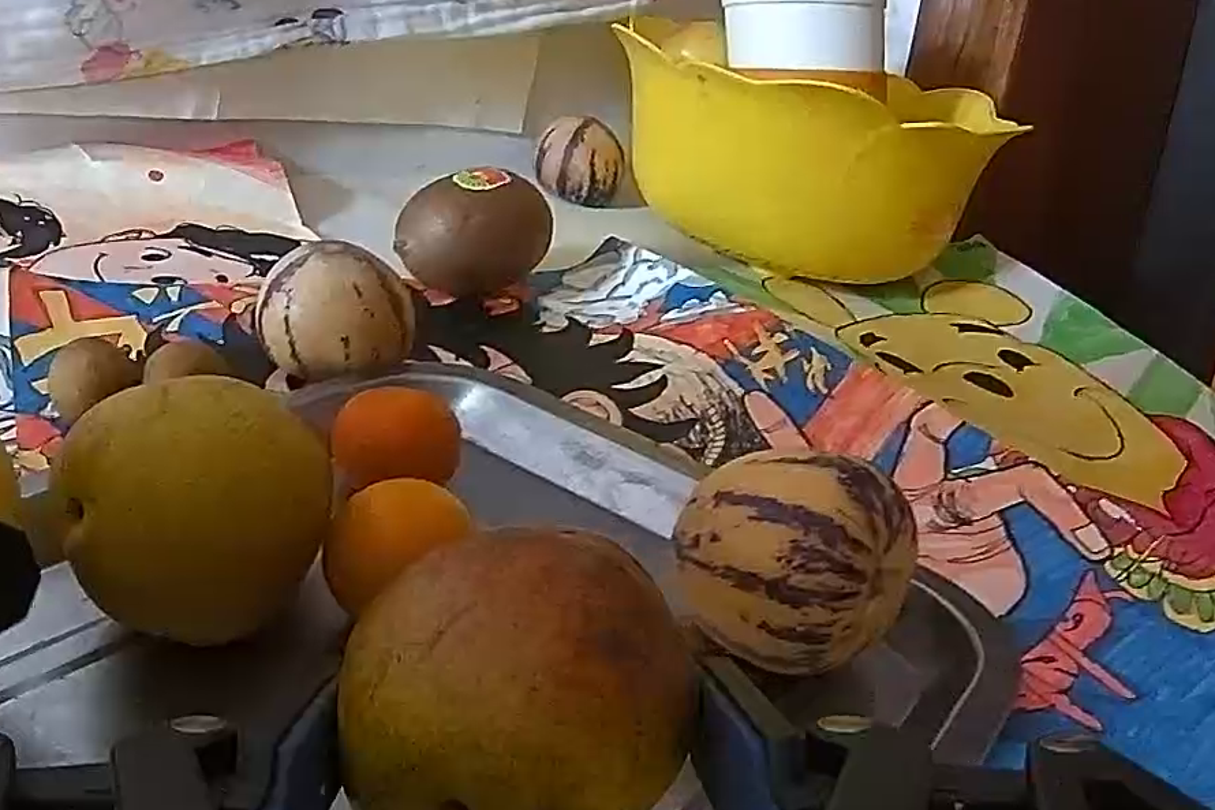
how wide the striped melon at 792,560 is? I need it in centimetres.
5.2 cm
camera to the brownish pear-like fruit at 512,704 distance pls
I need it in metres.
0.112 m
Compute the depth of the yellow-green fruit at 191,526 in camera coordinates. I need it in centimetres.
17.9 cm
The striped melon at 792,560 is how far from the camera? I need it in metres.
0.195 m
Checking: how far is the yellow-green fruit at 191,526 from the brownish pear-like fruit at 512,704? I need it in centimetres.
9.1 cm
